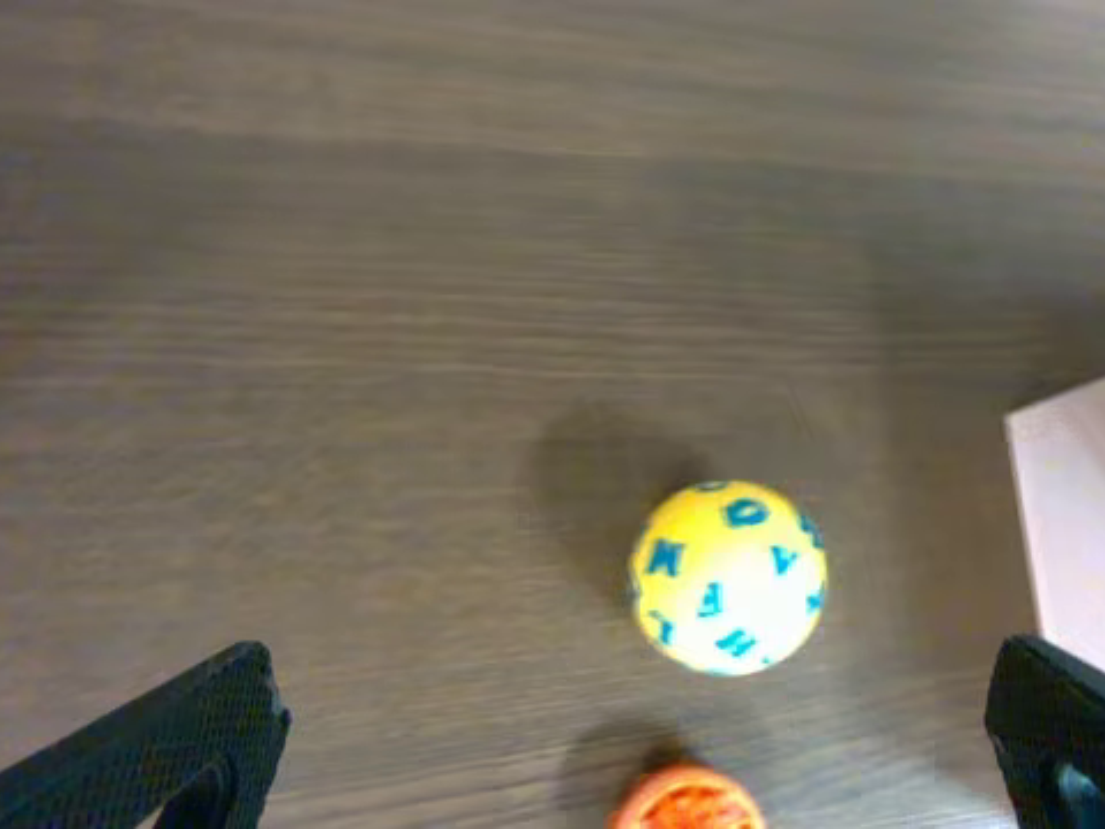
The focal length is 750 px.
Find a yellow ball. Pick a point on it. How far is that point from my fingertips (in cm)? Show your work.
Where the fingertips would meet: pixel (636, 681), depth ≈ 9.5 cm
Yellow ball: pixel (730, 579), depth ≈ 23.0 cm
Forward = object depth - fingertip depth = 23.0 - 9.5 = 13.5 cm
Right of the fingertips ≈ 2.8 cm
Down from the fingertips ≈ 1.6 cm
Straight-line distance = √(forward² + right² + down²) = √(13.5² + 2.8² + 1.6²) = 13.9 cm
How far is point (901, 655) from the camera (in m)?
0.304
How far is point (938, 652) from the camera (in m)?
0.308
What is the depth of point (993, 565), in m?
0.325
